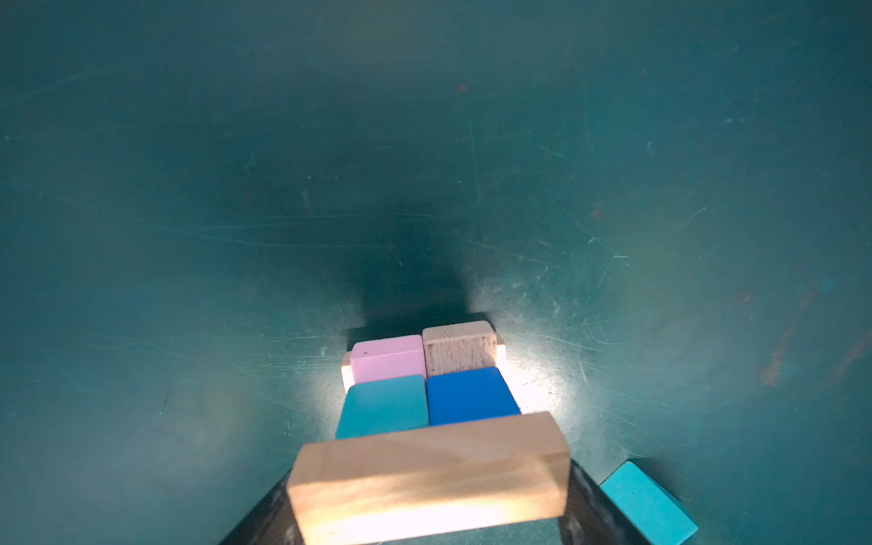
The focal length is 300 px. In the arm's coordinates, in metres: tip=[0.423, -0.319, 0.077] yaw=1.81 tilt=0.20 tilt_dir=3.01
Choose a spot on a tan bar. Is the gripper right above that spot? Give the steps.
Tan bar: pixel (429, 476)
Where the gripper would land: (428, 475)
Error right in the picture: about -0.001 m
Error up in the picture: about 0.013 m
Picture right, in the arm's axes = (cos(yaw), sin(yaw)) = (cos(1.81), sin(1.81)) = (-0.237, 0.972)
Picture up, in the arm's axes = (-sin(yaw), cos(yaw)) = (-0.972, -0.237)
Move = error right * picture right + error up * picture up = -0.001 * (-0.237, 0.972) + 0.013 * (-0.972, -0.237) = (-0.012, -0.004) m
Target = tip + move = (0.423, -0.319) + (-0.012, -0.004) = (0.411, -0.323) m
Distance to move = sqrt((-0.012)^2 + (-0.004)^2) = 0.013 m
Lined up (within 0.02 m)? 0.013 < 0.02, so yes
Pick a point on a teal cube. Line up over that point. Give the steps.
Teal cube: pixel (382, 405)
Where the gripper would land: (428, 475)
Error right in the picture: about -0.015 m
Error up in the picture: about 0.010 m
Picture right, in the arm's axes = (cos(yaw), sin(yaw)) = (cos(1.81), sin(1.81)) = (-0.237, 0.972)
Picture up, in the arm's axes = (-sin(yaw), cos(yaw)) = (-0.972, -0.237)
Move = error right * picture right + error up * picture up = -0.015 * (-0.237, 0.972) + 0.010 * (-0.972, -0.237) = (-0.006, -0.017) m
Target = tip + move = (0.423, -0.319) + (-0.006, -0.017) = (0.417, -0.336) m
Distance to move = sqrt((-0.006)^2 + (-0.017)^2) = 0.018 m
Lined up already (within 0.02 m)? 0.018 < 0.02, so yes
